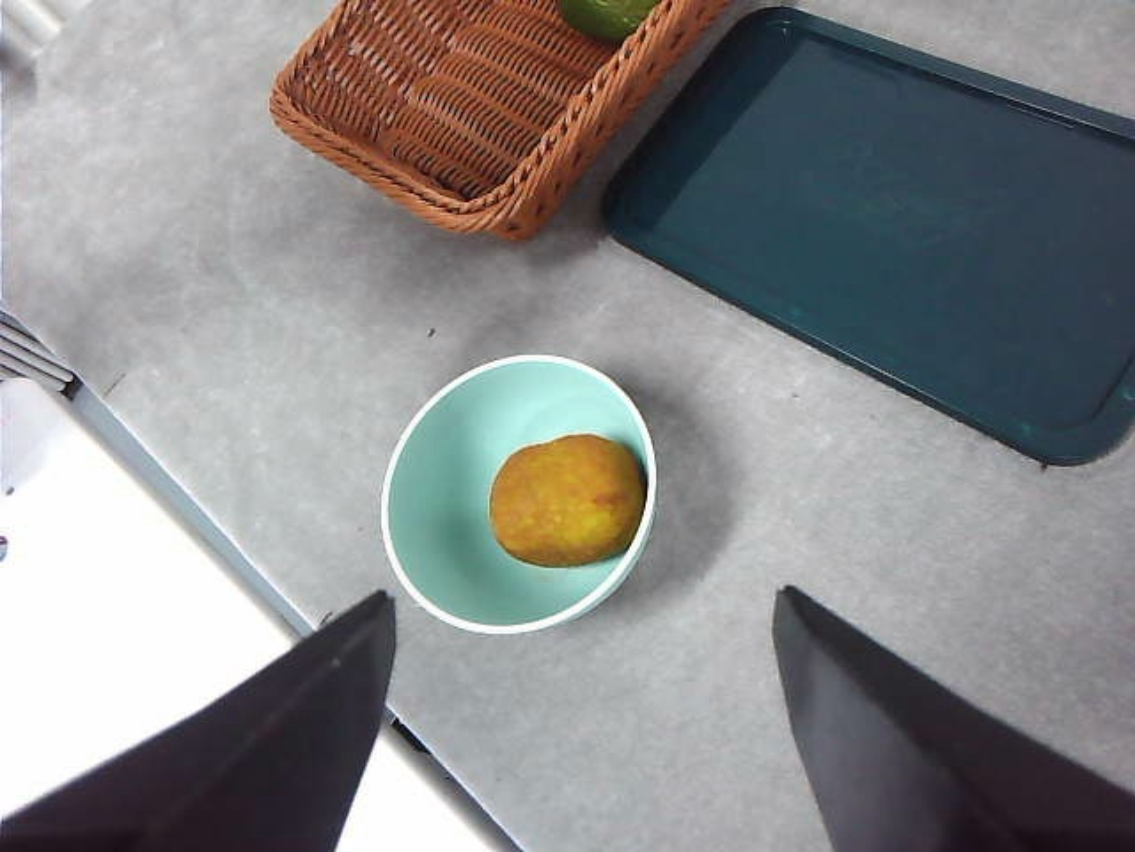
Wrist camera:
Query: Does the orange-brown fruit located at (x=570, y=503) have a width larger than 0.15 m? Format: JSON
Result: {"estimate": false}
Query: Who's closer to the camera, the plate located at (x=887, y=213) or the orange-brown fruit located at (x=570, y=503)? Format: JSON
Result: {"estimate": "orange-brown fruit"}
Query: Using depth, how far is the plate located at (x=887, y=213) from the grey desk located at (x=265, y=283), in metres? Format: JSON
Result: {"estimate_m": 0.354}
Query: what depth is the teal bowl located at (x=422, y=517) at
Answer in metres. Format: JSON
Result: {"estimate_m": 0.357}
